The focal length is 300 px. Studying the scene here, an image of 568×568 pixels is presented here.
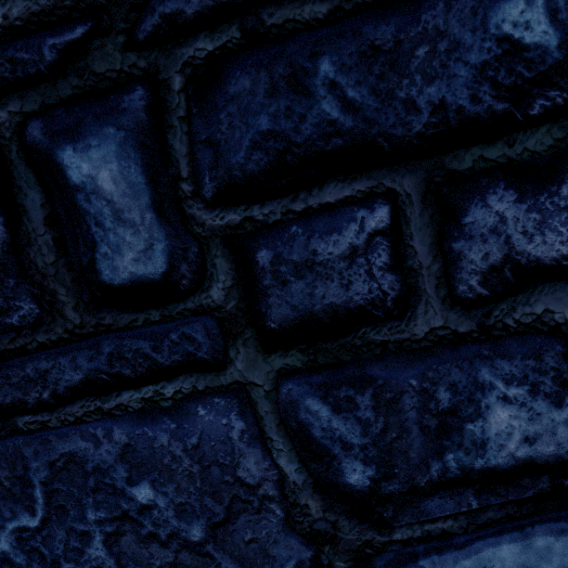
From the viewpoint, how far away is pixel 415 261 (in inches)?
31.7

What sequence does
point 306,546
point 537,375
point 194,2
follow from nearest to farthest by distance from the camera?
point 194,2 → point 537,375 → point 306,546

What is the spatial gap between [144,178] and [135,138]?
105 millimetres

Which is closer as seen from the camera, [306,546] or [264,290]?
[264,290]

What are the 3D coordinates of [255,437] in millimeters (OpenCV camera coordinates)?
(-81, 443, 855)

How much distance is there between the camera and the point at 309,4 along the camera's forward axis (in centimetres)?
75

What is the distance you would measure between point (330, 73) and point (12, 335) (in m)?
1.12

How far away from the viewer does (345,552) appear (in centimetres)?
88

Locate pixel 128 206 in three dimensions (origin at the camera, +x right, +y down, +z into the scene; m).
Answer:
(-0.42, -0.21, 0.81)

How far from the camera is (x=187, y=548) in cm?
89

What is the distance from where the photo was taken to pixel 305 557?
0.88 metres

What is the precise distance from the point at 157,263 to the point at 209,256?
14 cm

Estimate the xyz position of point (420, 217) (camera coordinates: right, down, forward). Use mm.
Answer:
(368, -178, 795)

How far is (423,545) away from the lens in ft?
2.87

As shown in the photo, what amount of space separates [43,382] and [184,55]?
98cm

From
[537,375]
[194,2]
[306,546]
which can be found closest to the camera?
[194,2]

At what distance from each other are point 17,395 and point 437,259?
49.0 inches

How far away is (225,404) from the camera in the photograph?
0.85 meters

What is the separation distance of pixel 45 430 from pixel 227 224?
80 centimetres

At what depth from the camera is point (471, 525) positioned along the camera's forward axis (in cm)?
87

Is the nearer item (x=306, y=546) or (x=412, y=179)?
(x=412, y=179)

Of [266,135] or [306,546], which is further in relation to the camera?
[306,546]

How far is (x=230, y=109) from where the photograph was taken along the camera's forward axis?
78cm
